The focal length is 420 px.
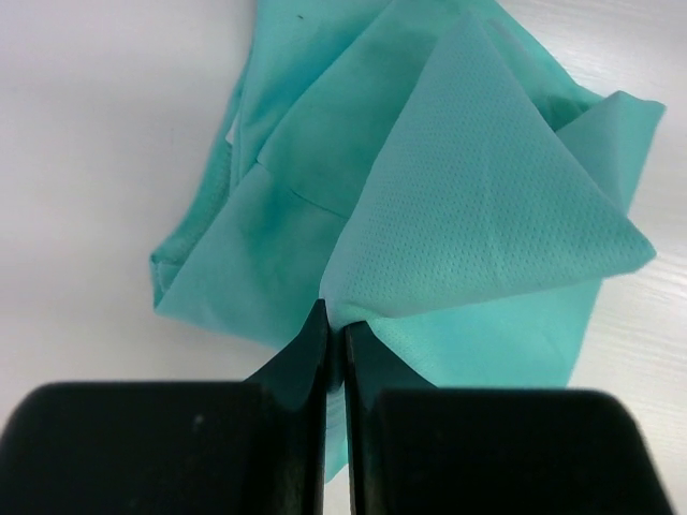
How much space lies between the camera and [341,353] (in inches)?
4.51

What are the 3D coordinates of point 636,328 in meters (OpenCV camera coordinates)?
(0.170, 0.040, 0.243)

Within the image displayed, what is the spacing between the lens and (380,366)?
90 mm

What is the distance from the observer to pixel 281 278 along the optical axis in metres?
0.223

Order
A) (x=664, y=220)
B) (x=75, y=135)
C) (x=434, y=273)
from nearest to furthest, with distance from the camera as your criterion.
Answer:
1. (x=434, y=273)
2. (x=75, y=135)
3. (x=664, y=220)

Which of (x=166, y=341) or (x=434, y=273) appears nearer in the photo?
(x=434, y=273)

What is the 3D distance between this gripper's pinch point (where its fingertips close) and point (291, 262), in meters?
0.078

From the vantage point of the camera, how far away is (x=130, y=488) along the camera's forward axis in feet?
0.097

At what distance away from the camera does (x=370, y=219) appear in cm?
12.0

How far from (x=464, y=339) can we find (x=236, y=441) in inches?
8.18

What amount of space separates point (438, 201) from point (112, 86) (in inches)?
7.08

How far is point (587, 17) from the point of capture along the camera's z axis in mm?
210

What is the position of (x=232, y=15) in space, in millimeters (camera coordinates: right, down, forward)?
(-54, -119, 203)

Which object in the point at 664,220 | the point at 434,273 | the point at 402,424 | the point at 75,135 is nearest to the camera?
the point at 402,424

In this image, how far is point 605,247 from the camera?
0.383 feet

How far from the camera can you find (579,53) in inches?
8.39

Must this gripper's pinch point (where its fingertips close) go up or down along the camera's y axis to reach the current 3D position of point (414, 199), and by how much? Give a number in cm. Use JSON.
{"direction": "up", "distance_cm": 3.6}

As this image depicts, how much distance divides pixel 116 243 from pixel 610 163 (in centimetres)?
25.2

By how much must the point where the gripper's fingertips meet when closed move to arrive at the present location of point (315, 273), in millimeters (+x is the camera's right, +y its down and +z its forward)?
(-12, -11, 73)

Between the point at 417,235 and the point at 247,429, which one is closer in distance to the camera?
the point at 247,429

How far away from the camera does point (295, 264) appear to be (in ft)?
0.728

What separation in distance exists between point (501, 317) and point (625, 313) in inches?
3.09

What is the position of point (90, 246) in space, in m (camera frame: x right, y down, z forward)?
(-0.134, -0.007, 0.221)

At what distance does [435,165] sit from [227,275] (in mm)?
136

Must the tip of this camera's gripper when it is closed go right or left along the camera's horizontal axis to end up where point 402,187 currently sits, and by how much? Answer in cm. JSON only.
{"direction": "right", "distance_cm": 2.0}

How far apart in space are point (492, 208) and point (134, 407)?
0.107 metres

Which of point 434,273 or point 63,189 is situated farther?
point 63,189
